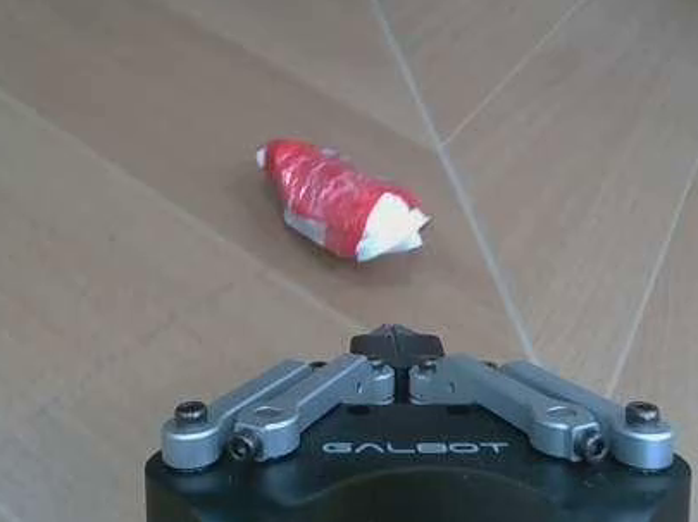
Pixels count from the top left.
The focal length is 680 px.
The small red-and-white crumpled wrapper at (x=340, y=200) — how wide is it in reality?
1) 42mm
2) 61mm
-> 1
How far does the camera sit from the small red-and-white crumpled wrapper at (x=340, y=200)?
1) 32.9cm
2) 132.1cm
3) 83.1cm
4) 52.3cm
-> 1
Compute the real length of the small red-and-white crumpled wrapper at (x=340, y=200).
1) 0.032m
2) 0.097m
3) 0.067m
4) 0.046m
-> 2
